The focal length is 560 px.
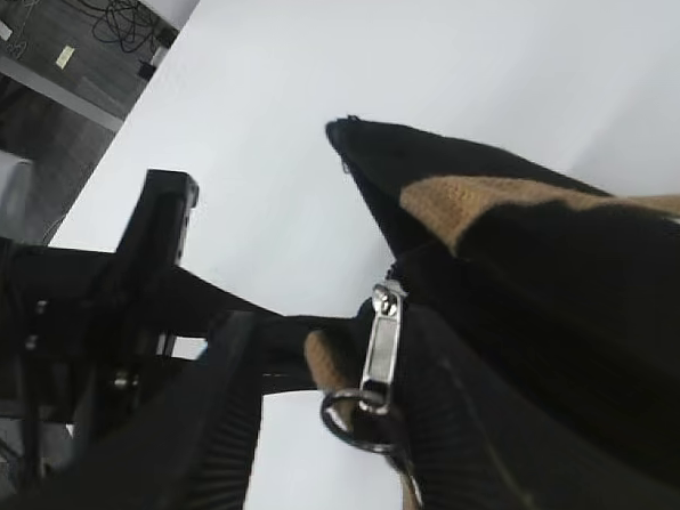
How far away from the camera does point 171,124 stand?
584 millimetres

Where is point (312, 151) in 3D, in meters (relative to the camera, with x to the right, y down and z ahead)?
(-0.022, -0.082, 0.437)

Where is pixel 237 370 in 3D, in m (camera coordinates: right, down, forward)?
(-0.017, 0.019, 0.093)

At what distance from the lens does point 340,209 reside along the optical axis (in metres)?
0.40

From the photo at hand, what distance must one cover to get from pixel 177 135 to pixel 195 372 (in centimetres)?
52.2

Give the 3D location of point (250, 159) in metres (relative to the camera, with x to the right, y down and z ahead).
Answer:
(-0.078, -0.084, 0.485)

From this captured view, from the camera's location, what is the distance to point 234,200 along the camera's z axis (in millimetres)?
483

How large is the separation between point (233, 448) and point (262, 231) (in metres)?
0.36

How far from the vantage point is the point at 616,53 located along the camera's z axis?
30.6 cm

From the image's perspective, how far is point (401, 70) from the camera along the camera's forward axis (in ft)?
1.32

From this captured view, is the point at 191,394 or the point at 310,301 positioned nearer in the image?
the point at 191,394

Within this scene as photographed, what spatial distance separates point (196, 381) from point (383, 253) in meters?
0.28

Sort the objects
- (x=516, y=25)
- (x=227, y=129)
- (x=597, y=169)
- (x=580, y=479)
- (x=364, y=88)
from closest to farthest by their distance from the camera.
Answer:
(x=580, y=479), (x=597, y=169), (x=516, y=25), (x=364, y=88), (x=227, y=129)

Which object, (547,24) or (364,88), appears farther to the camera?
(364,88)

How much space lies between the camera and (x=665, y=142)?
278 millimetres

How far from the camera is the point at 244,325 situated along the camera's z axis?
0.11 metres

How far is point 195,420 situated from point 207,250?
42.3cm

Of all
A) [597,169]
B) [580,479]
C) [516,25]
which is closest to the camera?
[580,479]

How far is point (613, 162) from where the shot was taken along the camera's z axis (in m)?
0.29

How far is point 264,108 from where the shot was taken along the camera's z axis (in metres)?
0.49

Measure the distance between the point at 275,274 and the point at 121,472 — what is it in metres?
0.36

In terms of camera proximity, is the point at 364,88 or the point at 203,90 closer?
the point at 364,88

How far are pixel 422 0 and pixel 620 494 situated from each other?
0.41m
